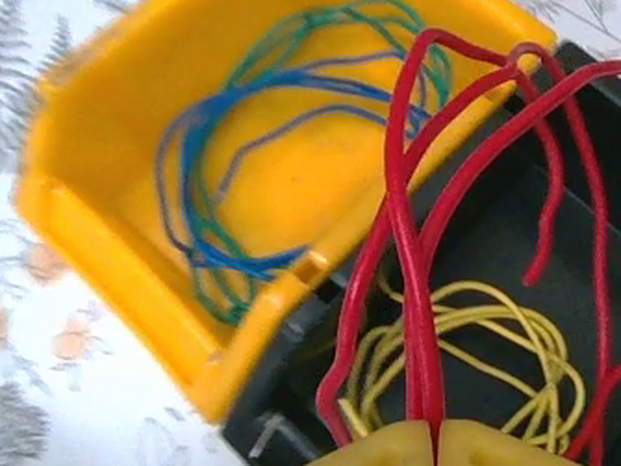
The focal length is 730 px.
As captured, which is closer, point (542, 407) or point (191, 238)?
point (542, 407)

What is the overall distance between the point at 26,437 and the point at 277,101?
168mm

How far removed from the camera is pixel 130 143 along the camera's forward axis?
308 millimetres

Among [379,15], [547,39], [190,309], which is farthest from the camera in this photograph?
[379,15]

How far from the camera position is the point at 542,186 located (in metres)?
0.305

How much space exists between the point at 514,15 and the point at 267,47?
0.385 ft

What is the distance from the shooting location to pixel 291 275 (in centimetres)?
22.9

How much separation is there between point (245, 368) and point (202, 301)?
59 millimetres

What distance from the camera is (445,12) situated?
27.6 centimetres

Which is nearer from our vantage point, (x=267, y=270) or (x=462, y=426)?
(x=462, y=426)

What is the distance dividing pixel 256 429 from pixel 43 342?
113mm

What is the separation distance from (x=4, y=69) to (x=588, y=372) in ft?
0.978

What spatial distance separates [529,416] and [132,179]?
19.1cm

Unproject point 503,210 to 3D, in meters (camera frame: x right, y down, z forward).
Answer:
(0.083, -0.009, 0.304)

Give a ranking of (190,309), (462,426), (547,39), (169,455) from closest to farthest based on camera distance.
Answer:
(462,426), (547,39), (190,309), (169,455)

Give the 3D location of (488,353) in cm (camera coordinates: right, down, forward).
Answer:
(7.1, 4.8, 28.5)

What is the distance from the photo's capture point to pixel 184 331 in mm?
266

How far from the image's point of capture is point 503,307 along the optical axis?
0.873ft

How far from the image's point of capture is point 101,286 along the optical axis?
0.935 feet

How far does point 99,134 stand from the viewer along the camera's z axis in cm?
29.0

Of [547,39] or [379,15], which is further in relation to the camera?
[379,15]

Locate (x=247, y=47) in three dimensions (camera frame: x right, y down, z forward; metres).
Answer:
(-0.027, -0.081, 0.319)

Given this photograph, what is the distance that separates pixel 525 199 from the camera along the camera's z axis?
0.305 meters
